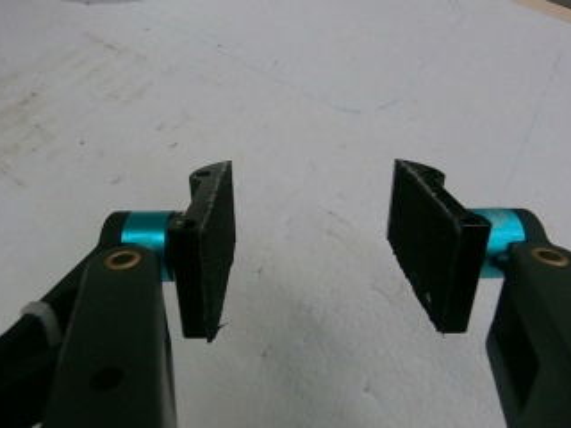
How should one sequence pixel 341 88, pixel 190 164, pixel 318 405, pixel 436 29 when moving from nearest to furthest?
pixel 318 405 < pixel 190 164 < pixel 341 88 < pixel 436 29

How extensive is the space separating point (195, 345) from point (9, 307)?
7.1cm

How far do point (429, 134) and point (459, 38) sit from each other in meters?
0.108

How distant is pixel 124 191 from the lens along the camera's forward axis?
0.573 ft

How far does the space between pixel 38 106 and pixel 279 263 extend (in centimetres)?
15.4

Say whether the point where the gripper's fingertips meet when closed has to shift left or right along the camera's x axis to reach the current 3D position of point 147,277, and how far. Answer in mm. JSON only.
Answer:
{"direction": "left", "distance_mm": 32}

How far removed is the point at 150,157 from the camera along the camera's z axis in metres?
0.187

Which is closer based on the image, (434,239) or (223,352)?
(434,239)

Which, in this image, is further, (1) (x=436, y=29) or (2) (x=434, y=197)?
(1) (x=436, y=29)

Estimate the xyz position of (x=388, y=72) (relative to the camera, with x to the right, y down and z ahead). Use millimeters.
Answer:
(64, -88, 241)

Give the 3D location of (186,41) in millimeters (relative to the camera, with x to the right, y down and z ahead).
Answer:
(-63, -109, 243)

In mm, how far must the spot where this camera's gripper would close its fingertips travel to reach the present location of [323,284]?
50

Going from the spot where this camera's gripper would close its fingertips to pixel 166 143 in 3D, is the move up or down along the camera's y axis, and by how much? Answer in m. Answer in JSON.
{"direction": "up", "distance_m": 0.042}

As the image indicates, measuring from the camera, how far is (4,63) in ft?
0.717

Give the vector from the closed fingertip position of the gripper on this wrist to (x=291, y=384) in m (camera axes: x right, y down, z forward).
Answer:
(-0.005, 0.053, 0.022)

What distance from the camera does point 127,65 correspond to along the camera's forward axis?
225 mm

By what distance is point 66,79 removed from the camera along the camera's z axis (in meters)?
0.215

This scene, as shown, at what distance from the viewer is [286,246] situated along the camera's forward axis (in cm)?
16.5

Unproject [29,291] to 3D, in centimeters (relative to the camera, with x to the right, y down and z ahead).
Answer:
(-9.7, 3.0, 14.5)

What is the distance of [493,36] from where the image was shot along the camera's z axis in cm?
27.4

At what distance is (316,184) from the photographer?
18.6 centimetres

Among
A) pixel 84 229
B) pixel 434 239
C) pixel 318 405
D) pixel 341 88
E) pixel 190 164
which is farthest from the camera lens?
pixel 341 88

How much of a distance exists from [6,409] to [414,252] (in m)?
0.090

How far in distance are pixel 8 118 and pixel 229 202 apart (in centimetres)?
15.7

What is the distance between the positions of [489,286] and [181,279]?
0.135m

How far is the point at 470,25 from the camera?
0.280 meters

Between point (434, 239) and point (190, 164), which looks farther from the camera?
point (190, 164)
